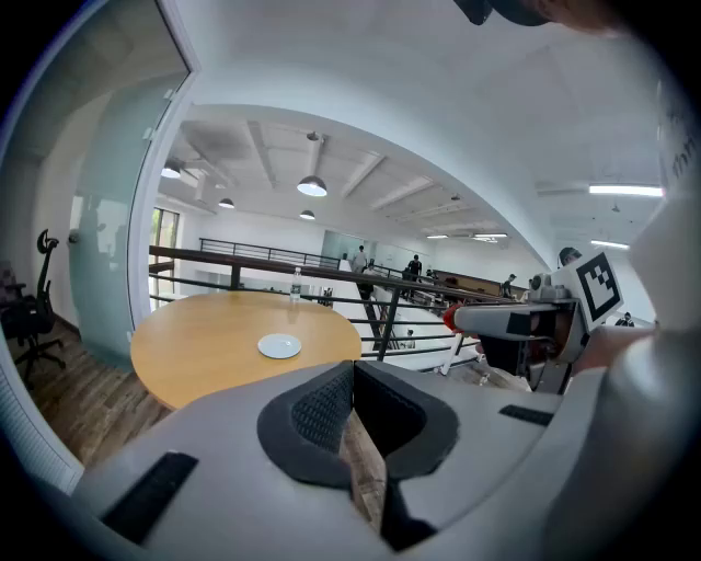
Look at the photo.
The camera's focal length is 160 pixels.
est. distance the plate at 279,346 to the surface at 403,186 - 597 cm
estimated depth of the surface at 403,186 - 503 cm
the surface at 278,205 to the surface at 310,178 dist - 444 cm
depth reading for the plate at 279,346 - 55 cm
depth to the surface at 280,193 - 612 cm
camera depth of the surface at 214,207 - 513 cm
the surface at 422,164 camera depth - 144 cm
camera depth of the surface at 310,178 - 260 cm
